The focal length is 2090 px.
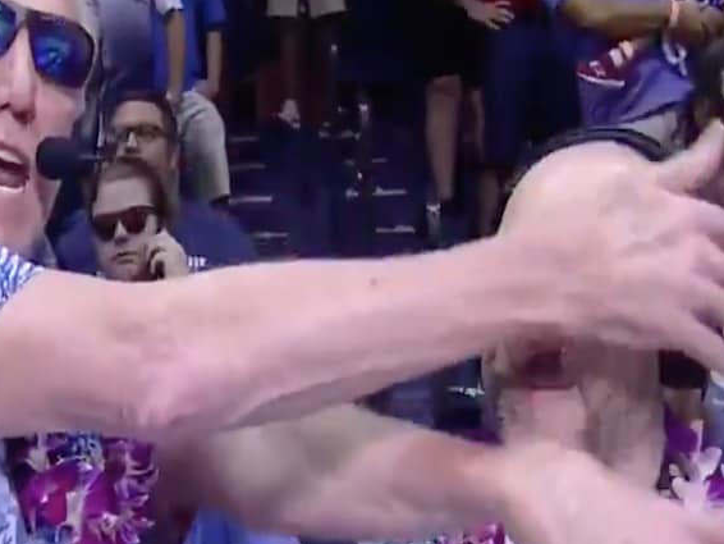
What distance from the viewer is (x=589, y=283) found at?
43.5 inches

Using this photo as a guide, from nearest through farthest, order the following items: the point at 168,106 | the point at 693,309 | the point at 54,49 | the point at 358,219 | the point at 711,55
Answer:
the point at 693,309, the point at 54,49, the point at 168,106, the point at 711,55, the point at 358,219

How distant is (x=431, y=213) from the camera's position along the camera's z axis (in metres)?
5.42

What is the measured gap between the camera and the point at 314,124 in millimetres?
6455

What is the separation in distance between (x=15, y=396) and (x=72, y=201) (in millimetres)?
1865

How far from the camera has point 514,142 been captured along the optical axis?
5057 millimetres

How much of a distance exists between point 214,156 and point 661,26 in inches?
43.2

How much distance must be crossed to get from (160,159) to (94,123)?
6.93ft

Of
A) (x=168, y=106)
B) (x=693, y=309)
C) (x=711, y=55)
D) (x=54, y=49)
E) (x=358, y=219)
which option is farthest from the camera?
(x=358, y=219)

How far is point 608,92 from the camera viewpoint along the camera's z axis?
4.74m

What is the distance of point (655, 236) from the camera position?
1.10 m

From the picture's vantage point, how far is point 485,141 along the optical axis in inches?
204

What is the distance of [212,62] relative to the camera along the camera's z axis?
18.7 feet

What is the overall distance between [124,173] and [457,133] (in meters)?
2.62

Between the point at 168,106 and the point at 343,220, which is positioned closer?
the point at 168,106

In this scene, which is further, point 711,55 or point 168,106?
point 711,55

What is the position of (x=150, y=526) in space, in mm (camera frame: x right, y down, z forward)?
(-151, 181, 1483)

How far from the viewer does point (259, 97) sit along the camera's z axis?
260 inches

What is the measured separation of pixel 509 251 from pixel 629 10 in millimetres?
3740

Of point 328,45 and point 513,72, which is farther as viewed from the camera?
point 328,45

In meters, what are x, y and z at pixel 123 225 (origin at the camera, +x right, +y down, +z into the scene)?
(-0.36, -0.07, 3.15)

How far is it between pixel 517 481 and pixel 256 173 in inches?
198

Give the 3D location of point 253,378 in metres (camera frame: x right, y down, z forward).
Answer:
(-0.06, 0.06, 1.17)
